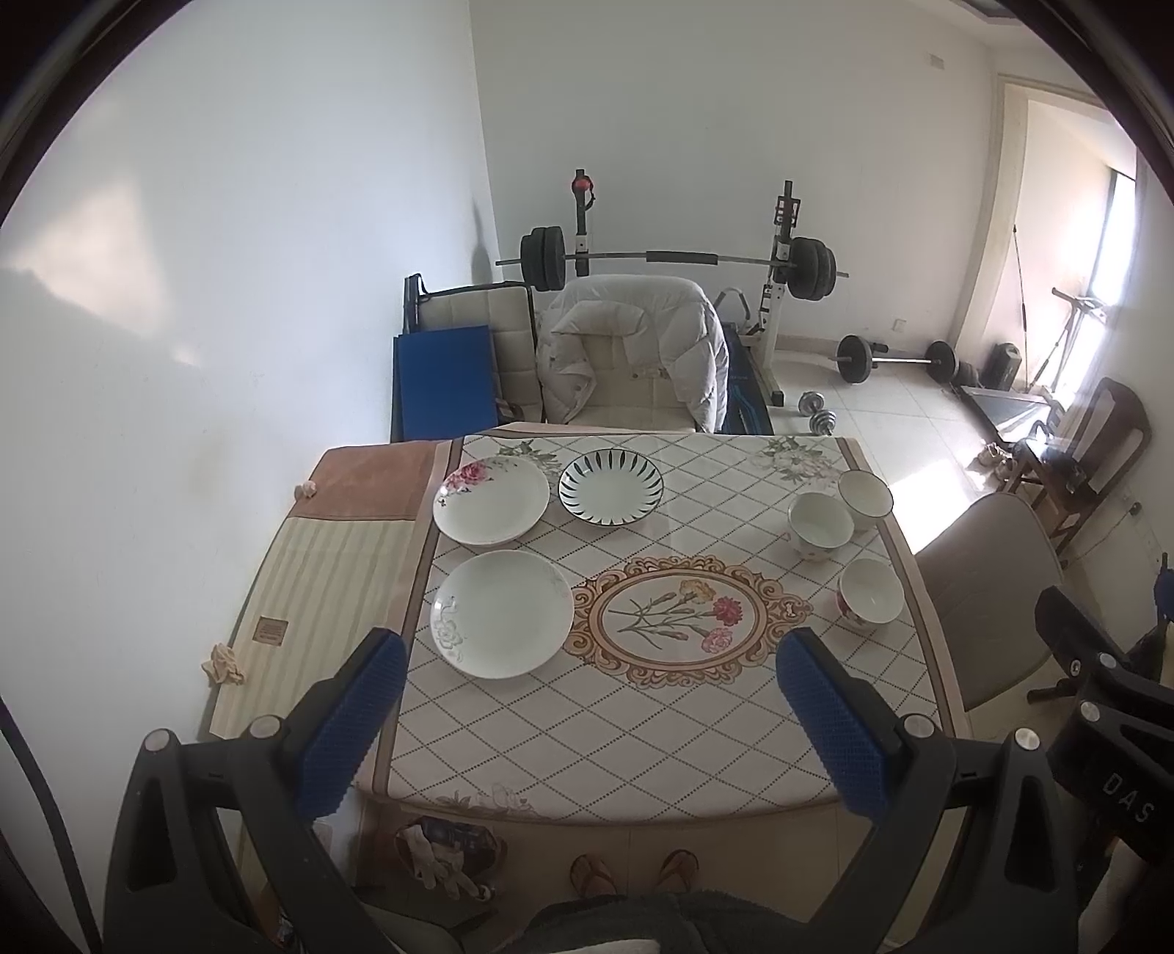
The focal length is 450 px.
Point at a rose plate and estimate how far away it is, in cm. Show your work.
Pixel: (491, 501)
Edges: (437, 524), (546, 477)
Size in pixels = √((546 − 437)² + (524 − 477)²) = 119 px
Actual size ≈ 21.2 cm
Distance = focal length × actual size ÷ size in pixels = 450 × 21.2 ÷ 119 = 80.2 cm
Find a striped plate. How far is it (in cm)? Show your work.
Pixel: (610, 486)
Edges: (560, 500), (660, 474)
Size in pixels = √((660 − 560)² + (500 − 474)²) = 103 px
Actual size ≈ 18.6 cm
Distance = focal length × actual size ÷ size in pixels = 450 × 18.6 ÷ 103 = 81.3 cm
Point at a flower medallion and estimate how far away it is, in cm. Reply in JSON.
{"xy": [682, 613], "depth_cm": 62.5}
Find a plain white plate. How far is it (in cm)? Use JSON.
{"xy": [503, 613], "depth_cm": 63.8}
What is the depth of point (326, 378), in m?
0.907
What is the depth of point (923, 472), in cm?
176.8
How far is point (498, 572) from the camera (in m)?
0.675
